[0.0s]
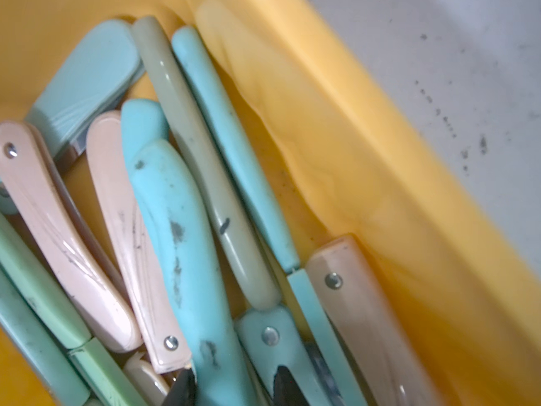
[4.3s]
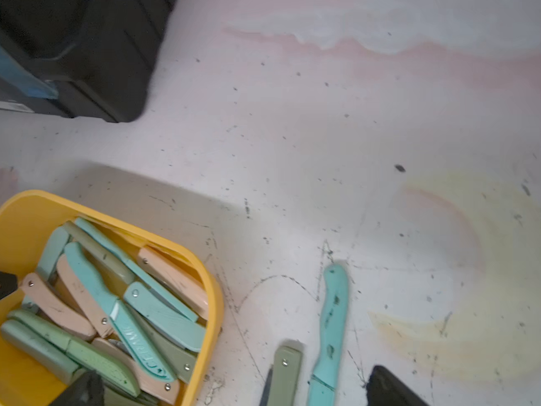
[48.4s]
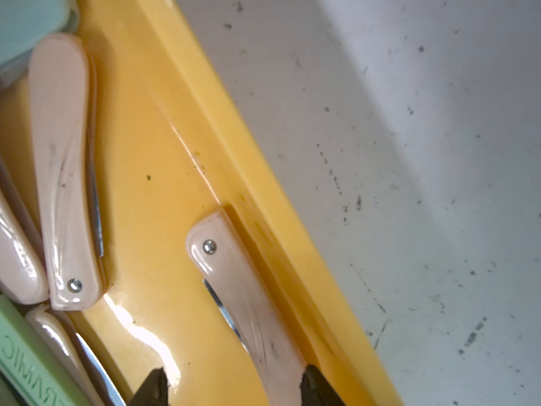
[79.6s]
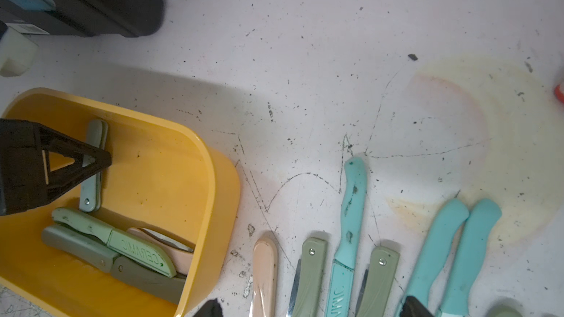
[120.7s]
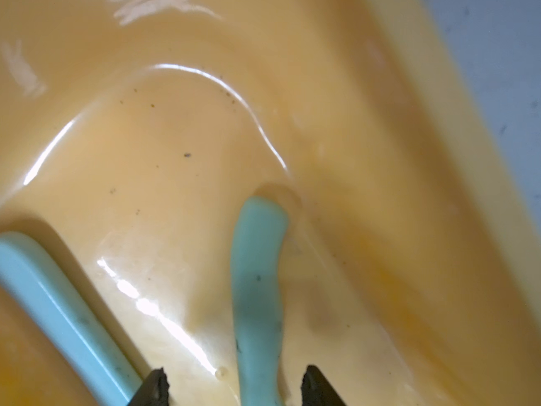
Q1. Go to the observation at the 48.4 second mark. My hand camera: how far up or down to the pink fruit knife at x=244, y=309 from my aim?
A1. 0.7 cm up

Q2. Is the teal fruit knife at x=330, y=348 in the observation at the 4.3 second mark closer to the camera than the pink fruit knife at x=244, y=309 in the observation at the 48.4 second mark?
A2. no

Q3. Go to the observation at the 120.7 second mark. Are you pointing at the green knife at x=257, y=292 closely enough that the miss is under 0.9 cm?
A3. no

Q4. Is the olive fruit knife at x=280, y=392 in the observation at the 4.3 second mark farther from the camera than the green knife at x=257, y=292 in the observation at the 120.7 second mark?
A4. yes

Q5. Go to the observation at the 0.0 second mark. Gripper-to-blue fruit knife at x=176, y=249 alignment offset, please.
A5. 1.7 cm to the left, 4.4 cm up

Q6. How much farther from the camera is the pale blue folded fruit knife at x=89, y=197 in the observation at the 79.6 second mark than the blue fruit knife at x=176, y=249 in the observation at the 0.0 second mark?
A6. 17.8 cm

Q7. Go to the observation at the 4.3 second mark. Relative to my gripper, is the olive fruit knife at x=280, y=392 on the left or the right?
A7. right

